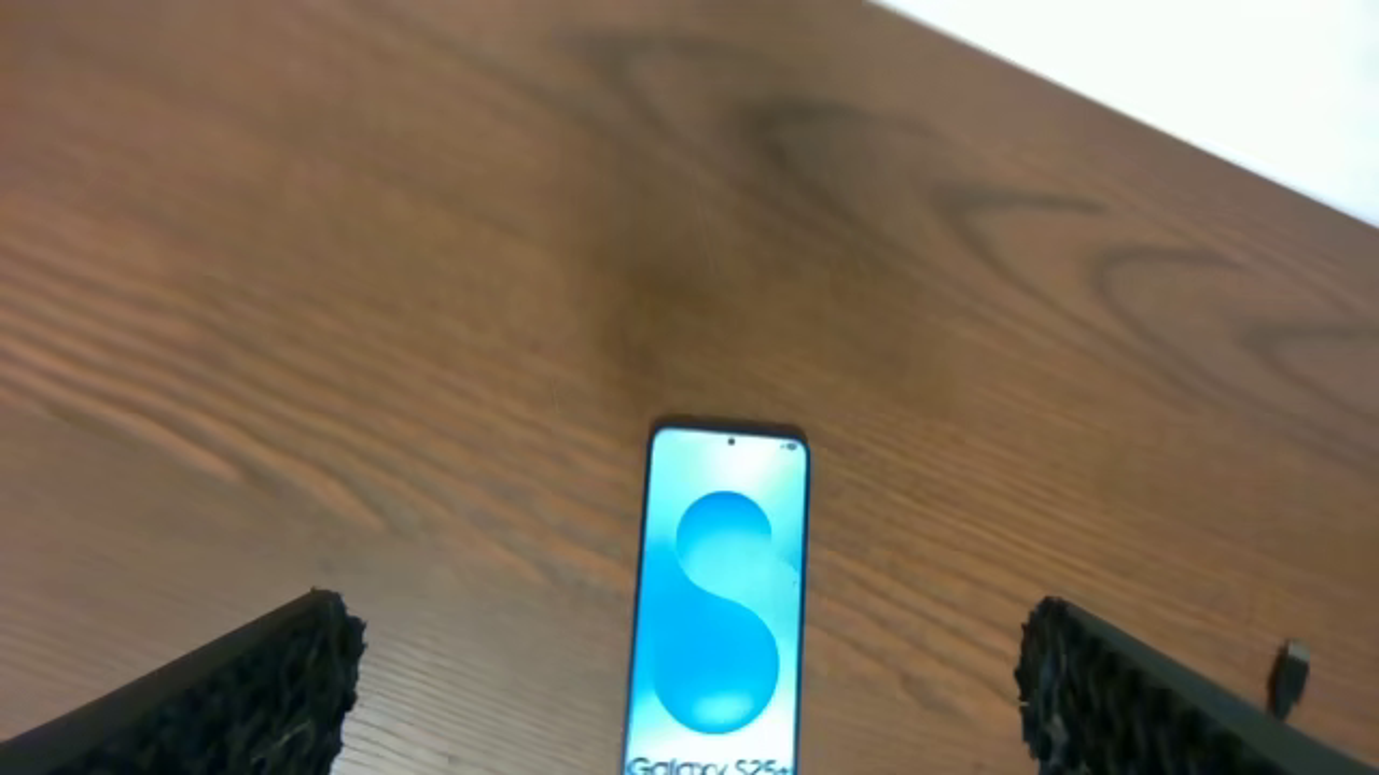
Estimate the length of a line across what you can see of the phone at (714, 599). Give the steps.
Real span ~ 7.4 cm
Endpoints: (635, 595), (801, 604)
Apparent span = sqrt((801 - 635)**2 + (604 - 595)**2) = 166 px
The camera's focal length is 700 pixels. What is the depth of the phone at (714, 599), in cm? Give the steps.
Depth = focal length * real span / apparent span = 700 * 7.4 / 166 = 31.2 cm
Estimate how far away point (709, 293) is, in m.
0.337
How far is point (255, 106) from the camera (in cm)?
31.3
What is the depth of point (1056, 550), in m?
0.348
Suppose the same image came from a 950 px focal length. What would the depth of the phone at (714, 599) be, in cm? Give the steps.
Depth = focal length * real span / apparent span = 950 * 7.4 / 166 = 42.3 cm
